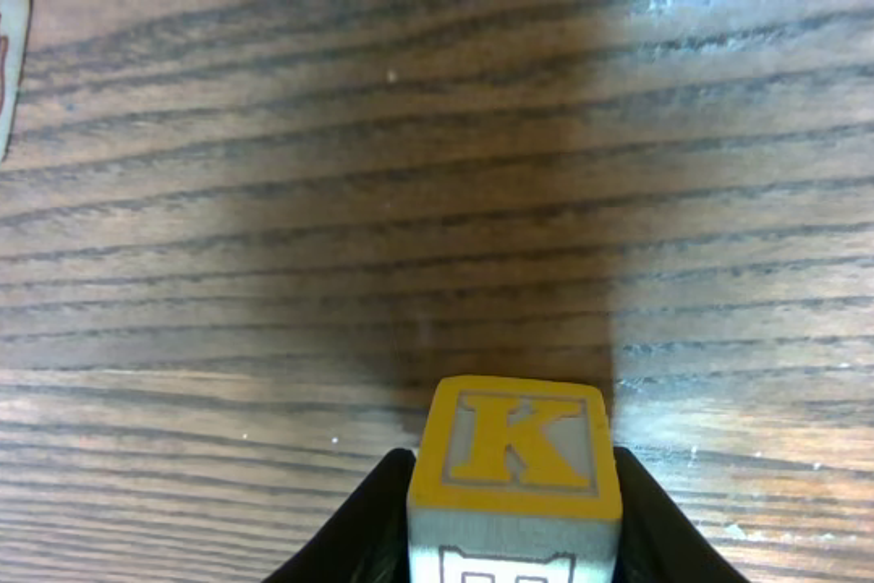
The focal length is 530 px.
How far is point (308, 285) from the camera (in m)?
0.09
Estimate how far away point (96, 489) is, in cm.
11.7
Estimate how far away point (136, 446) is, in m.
0.11
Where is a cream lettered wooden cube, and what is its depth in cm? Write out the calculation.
Position in the image: (513, 496)
Edge pixels: (411, 479), (617, 479)
Apparent size = 617 - 411 = 206 px
Actual size ~ 3.1 cm
Depth = focal length * actual size / apparent size = 530 * 3.1 / 206 = 8.0 cm
